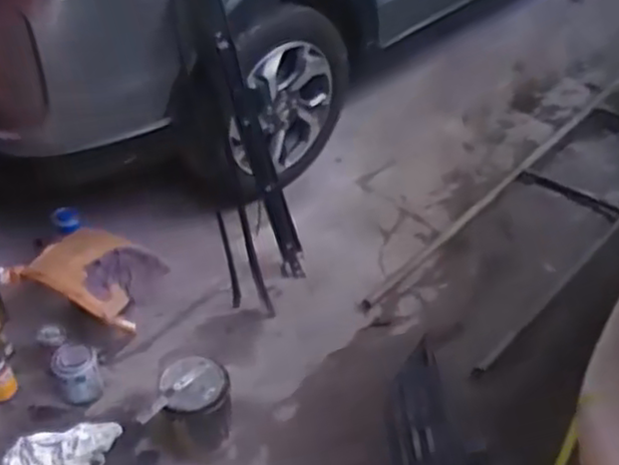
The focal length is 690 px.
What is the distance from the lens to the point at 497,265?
6.583 feet

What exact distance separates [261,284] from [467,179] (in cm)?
79.3

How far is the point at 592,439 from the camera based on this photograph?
1222 millimetres

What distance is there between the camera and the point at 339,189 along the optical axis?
221.1 cm

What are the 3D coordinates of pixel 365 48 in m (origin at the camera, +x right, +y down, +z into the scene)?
(0.178, -0.588, 2.229)

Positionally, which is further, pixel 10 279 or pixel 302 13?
pixel 302 13

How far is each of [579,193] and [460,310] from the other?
23.50 inches

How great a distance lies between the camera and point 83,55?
1.54 meters

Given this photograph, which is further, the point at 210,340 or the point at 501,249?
the point at 501,249

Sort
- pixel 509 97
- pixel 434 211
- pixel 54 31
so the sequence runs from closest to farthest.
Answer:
1. pixel 54 31
2. pixel 434 211
3. pixel 509 97

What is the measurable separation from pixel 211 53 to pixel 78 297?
695 mm

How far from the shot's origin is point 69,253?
174.2cm

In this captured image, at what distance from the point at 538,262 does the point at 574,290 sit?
0.454 ft

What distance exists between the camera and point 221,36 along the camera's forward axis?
1.69m

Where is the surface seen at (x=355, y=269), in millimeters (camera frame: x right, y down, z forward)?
(132, 108, 2006)

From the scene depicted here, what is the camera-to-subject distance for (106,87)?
162.8cm

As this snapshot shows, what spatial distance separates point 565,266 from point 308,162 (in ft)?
2.72

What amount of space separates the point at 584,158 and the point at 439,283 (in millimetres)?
755

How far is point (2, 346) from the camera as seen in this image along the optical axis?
1694 mm

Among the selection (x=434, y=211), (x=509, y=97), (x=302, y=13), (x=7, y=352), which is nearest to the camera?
(x=7, y=352)

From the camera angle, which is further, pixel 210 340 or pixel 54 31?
pixel 210 340

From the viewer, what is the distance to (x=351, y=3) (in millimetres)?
2081

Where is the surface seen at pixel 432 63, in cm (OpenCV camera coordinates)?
(42.6, -58.9, 244.2)
